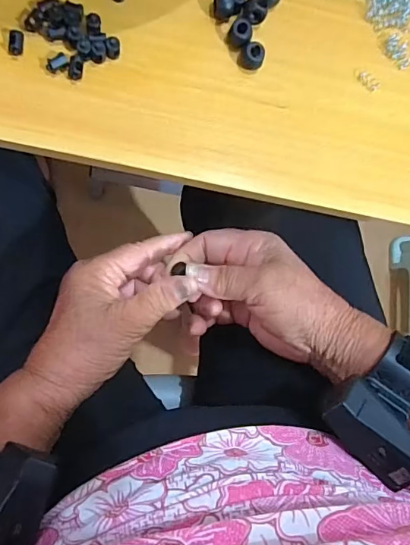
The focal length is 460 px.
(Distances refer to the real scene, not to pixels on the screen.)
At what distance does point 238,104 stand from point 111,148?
10.0cm

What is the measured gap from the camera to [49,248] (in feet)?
1.23

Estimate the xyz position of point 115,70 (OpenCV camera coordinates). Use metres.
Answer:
(-0.065, -0.143, 0.339)

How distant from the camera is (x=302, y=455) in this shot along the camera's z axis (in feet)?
0.84

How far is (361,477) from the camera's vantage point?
0.840 feet

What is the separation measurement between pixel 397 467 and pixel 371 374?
2.24 inches

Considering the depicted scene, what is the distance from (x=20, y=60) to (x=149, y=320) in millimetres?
202

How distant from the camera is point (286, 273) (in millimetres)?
307

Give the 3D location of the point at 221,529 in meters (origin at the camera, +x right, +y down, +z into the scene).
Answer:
(0.007, 0.111, 0.188)

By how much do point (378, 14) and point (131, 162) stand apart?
22.4cm

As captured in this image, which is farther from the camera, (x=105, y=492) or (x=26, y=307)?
(x=26, y=307)

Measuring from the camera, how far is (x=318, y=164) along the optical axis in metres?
0.36

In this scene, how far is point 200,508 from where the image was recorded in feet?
0.70

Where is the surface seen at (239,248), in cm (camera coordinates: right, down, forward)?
(2.4, -1.6, 33.1)

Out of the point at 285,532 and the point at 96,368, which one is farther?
the point at 96,368

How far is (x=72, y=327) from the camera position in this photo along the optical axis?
0.29m

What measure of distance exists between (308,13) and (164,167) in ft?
0.53

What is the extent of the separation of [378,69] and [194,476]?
33.0 cm

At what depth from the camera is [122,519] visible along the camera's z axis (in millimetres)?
215

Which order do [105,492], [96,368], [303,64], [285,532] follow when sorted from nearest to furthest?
[285,532] → [105,492] → [96,368] → [303,64]

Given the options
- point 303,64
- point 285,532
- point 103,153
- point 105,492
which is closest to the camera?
point 285,532

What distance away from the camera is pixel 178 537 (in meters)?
0.19
